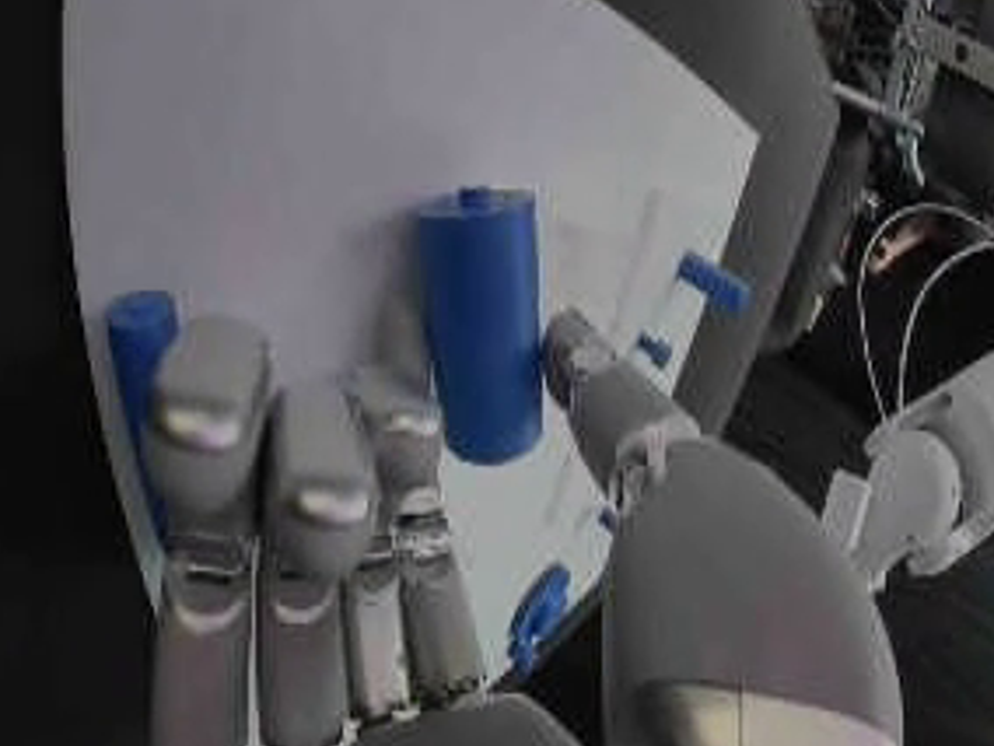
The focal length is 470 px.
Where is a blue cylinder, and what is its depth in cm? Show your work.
Pixel: (481, 323)
Edge pixels: (423, 329), (542, 325)
Apparent size = sqrt((542 - 423)^2 + (329 - 325)^2) = 119 px
Real size: about 3.4 cm
Distance from the camera = focal length * real size / apparent size = 470 * 3.4 / 119 = 13.4 cm
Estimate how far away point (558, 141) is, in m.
0.151
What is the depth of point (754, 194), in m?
0.342
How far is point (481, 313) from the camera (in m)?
0.125
